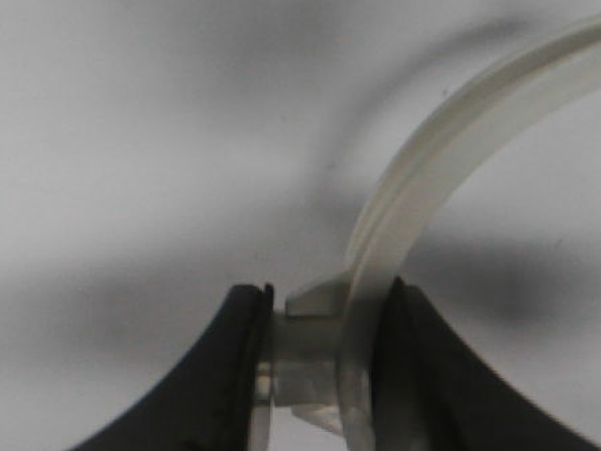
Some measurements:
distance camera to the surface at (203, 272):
6.7 inches
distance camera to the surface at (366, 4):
6.2 inches
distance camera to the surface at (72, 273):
6.5 inches
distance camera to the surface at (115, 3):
6.0 inches
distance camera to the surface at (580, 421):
7.6 inches
